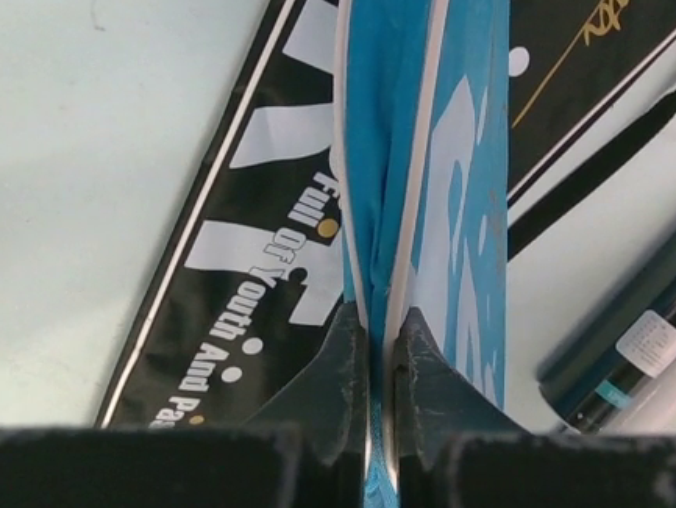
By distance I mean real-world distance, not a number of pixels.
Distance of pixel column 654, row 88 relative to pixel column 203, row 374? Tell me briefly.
Roughly 33.9 cm in a straight line.
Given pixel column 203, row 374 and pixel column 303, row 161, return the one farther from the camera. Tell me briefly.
Farther: pixel column 203, row 374
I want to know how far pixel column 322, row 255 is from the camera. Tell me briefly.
About 35.0 cm from the camera.
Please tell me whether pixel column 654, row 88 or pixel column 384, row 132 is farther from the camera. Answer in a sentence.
Pixel column 654, row 88 is farther.
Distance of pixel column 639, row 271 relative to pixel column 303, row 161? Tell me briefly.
Estimated: 34.2 cm.
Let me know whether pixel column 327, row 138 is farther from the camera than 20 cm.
Yes
